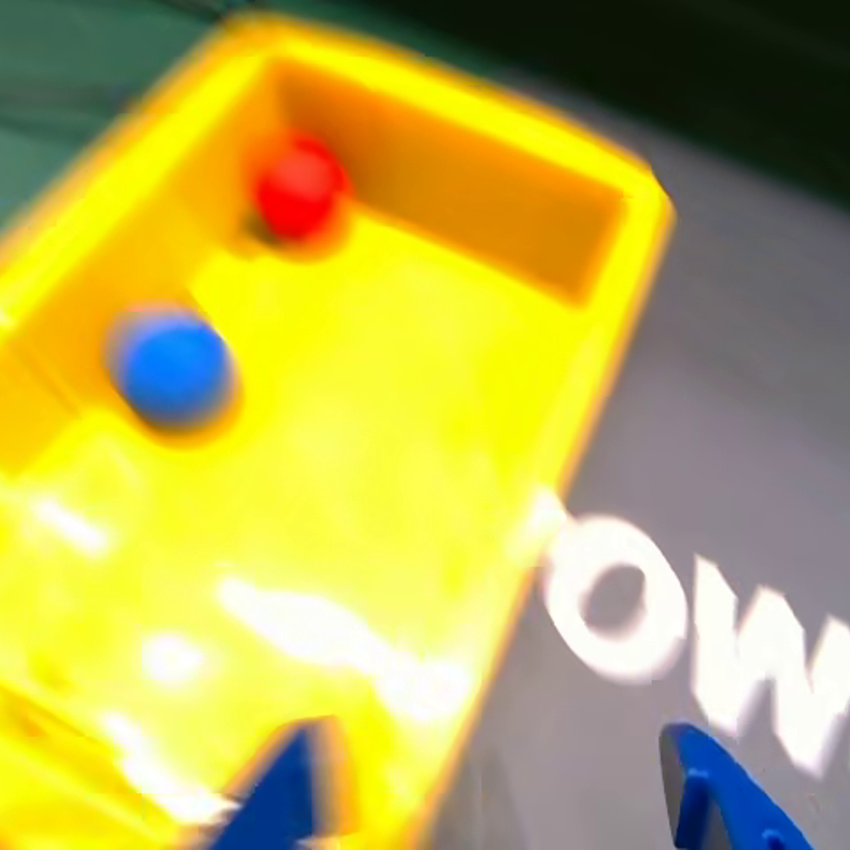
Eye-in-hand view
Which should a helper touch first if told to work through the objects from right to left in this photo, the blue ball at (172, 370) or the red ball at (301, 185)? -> the red ball
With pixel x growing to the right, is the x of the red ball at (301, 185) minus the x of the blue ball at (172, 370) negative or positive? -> positive
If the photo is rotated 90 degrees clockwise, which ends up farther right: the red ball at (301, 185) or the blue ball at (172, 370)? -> the red ball
